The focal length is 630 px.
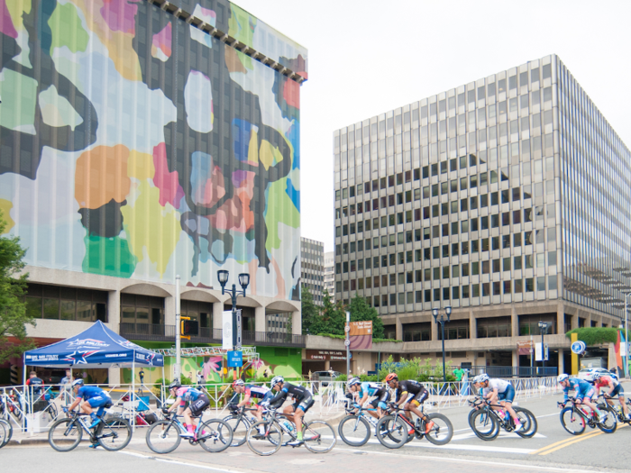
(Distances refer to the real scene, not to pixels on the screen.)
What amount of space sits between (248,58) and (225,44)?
2894mm

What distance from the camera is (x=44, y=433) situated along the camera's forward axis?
18297mm

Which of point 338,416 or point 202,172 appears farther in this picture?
point 202,172

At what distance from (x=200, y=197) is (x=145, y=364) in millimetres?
35759

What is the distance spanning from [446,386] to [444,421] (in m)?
17.1

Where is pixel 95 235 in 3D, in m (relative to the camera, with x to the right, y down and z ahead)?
(-16.68, -0.07, 48.03)

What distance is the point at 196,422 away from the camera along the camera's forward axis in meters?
14.9

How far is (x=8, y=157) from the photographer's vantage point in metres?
43.3

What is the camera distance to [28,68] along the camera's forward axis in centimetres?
4500

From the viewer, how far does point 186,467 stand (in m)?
12.3

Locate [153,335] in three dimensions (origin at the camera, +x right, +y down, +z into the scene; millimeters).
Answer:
(-13090, 8022, 51344)

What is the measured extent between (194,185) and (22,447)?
40.5 meters

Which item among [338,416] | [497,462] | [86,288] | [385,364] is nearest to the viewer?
[497,462]

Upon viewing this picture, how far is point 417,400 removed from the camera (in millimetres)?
15141

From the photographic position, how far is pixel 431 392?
100 feet

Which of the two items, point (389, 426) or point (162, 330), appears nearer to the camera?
point (389, 426)

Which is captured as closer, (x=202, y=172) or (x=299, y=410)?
(x=299, y=410)

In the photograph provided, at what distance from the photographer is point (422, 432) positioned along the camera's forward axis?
15.1 metres

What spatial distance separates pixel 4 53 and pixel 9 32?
1604mm

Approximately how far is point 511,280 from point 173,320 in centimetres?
4533

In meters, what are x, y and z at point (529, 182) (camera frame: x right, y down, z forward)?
(26.92, -6.80, 79.81)

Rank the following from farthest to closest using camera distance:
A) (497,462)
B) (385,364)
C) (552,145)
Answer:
(552,145) > (385,364) > (497,462)

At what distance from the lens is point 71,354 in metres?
20.3
